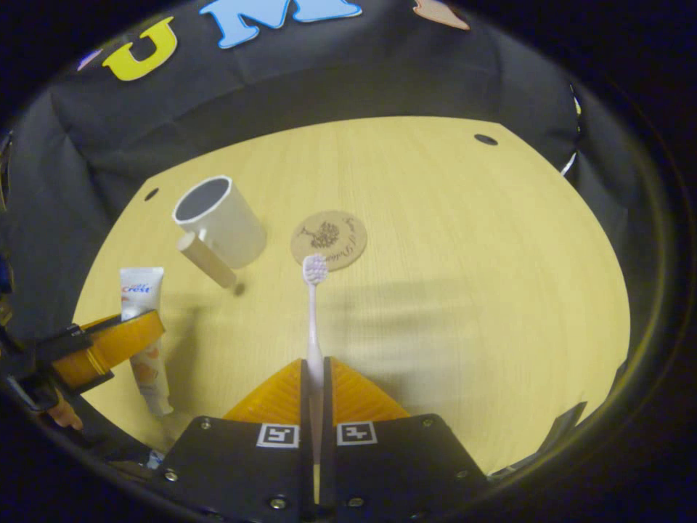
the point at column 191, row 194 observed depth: 217 millimetres
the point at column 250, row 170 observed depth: 415 millimetres
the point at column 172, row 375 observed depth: 187 millimetres
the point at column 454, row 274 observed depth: 230 millimetres
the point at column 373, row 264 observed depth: 250 millimetres
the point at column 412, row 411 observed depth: 158 millimetres
